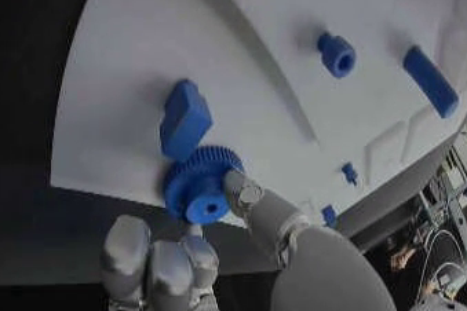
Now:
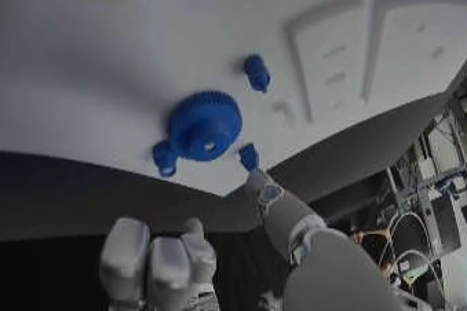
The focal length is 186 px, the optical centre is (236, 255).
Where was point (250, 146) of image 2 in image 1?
[329, 207]
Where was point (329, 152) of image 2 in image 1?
[374, 196]
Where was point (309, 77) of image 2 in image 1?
[372, 166]
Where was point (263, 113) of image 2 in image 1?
[342, 187]
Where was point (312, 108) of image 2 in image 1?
[370, 179]
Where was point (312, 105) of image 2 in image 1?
[370, 177]
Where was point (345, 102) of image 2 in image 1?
[388, 169]
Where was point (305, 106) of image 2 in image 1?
[365, 178]
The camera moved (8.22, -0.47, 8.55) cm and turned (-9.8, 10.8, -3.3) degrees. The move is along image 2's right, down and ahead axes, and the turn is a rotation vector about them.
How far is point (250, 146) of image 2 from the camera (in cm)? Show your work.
Same point in image 1: (329, 207)
Lens distortion: too large to triangulate
Depth: about 18.5 cm
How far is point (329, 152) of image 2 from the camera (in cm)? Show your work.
Same point in image 1: (374, 196)
Lens distortion: too large to triangulate
Depth: about 27.4 cm
